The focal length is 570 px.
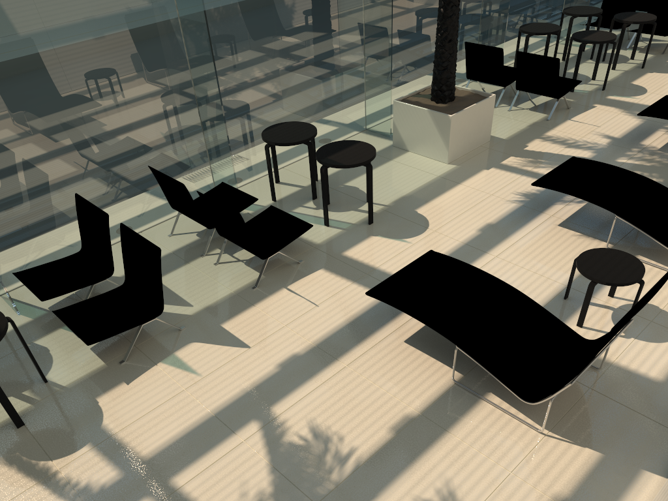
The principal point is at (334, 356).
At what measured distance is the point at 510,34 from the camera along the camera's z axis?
1032 cm

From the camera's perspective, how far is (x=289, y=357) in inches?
200

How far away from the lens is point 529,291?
18.3ft

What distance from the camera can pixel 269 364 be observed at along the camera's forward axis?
501cm

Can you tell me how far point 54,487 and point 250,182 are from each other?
492 centimetres

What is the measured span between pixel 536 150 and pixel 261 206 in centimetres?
393

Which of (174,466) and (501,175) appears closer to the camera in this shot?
(174,466)

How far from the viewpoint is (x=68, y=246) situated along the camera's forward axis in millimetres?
6322

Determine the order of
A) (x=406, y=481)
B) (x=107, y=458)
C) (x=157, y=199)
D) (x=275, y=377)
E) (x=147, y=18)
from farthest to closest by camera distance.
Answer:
(x=157, y=199) → (x=147, y=18) → (x=275, y=377) → (x=107, y=458) → (x=406, y=481)

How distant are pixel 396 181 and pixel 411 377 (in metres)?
3.64

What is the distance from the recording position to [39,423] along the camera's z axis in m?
4.65

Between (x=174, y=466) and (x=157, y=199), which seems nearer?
(x=174, y=466)

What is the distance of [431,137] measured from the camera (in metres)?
7.73

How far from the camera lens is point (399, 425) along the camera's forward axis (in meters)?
4.42

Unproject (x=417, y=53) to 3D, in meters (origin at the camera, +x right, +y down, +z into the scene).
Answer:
(1.29, -4.70, 8.85)

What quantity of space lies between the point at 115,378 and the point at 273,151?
12.6 ft

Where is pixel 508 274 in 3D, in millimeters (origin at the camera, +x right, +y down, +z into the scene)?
(1782, -838, 5808)

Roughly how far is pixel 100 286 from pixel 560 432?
15.6 ft

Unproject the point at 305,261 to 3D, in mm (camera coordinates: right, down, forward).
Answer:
(-309, -1036, 6199)

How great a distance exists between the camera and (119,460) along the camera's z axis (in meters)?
4.33

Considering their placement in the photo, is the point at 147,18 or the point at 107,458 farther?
the point at 147,18

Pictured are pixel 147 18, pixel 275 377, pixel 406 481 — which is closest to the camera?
pixel 406 481

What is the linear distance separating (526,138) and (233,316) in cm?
539
